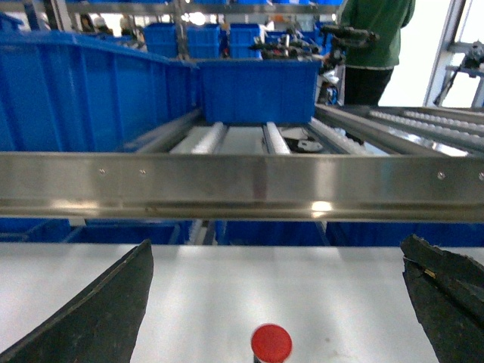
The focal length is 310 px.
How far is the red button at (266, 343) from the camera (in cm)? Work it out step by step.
Physical size ≈ 3.8 cm
Opposite edges: (251, 343), (292, 343)
Size in the image = 292 − 251 = 41 px
Distance = focal length × physical size / size in the image = 310 × 3.8 / 41 = 28.7 cm
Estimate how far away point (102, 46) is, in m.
0.437
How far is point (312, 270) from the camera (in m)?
0.469
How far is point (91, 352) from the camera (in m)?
0.071
